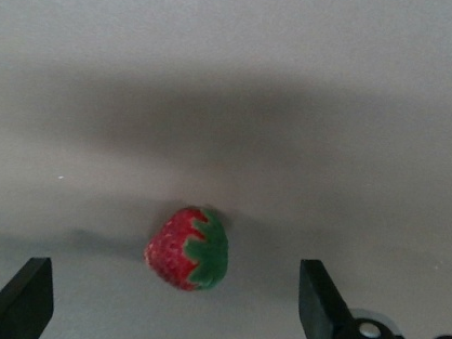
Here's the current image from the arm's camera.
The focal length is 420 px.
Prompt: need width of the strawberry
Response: Probably around 3 cm.

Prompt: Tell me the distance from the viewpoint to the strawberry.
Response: About 15 cm from the camera.

